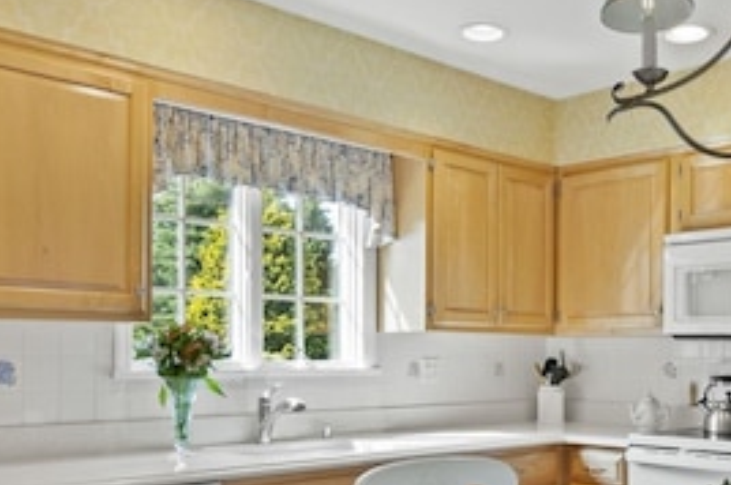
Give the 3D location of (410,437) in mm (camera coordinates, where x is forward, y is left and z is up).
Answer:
(3796, -187, -800)

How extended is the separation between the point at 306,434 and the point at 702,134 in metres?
2.09

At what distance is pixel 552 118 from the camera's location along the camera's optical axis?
4607mm

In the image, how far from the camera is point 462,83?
419cm

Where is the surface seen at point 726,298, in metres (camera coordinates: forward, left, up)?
(3.64, -1.46, -0.22)

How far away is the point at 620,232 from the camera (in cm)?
419

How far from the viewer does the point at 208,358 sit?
316cm

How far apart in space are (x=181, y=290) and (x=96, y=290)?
0.58 meters

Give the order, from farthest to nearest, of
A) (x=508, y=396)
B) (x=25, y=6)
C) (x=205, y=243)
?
1. (x=508, y=396)
2. (x=205, y=243)
3. (x=25, y=6)

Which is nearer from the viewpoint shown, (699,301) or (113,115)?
(113,115)

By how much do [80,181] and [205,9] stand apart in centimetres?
76

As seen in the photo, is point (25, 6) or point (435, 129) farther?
point (435, 129)

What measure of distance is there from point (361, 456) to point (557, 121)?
2.18m

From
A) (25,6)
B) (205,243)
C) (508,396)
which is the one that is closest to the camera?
(25,6)

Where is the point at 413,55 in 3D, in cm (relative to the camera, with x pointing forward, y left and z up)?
(399, -21, 76)

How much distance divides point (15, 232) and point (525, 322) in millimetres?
2305

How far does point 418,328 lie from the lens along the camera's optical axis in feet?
13.0

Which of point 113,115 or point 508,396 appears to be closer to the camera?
point 113,115

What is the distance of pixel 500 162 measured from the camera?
430cm

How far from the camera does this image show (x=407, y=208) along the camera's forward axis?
4068mm

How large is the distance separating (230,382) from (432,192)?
1.17 m

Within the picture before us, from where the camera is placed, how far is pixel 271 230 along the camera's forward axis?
3826 mm

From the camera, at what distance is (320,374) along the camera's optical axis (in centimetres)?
383
